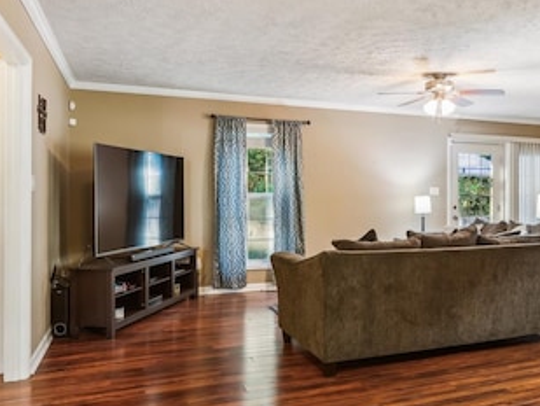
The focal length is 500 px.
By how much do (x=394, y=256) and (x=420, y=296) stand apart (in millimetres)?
382

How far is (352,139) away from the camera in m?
6.83

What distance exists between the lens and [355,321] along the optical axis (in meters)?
3.38

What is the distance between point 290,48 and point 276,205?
2606mm

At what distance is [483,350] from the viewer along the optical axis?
3685 mm

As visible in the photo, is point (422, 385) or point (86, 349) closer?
point (422, 385)

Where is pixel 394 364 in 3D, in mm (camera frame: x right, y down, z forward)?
(899, 1160, 3482)

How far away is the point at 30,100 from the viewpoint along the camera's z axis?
11.9ft

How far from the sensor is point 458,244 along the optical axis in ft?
12.2

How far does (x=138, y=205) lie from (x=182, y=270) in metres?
1.07

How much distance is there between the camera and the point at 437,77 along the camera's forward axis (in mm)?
4912

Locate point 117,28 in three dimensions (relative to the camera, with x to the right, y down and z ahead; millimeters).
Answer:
(-1113, -1322, 4039)

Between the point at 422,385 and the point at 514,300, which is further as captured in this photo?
the point at 514,300

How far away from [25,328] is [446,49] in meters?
3.76

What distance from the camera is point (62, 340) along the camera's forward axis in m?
4.53

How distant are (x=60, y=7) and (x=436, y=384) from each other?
353 centimetres

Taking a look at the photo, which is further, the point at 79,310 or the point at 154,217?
the point at 154,217

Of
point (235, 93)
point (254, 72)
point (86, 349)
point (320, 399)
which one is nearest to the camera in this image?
point (320, 399)

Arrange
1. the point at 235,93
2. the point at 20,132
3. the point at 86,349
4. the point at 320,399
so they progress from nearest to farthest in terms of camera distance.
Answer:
the point at 320,399 < the point at 20,132 < the point at 86,349 < the point at 235,93

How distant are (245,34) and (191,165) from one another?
2634mm

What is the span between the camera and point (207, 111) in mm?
6374

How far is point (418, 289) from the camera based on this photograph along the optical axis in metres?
3.49

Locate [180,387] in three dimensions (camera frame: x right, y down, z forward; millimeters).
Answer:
(-527, 1150, 3273)
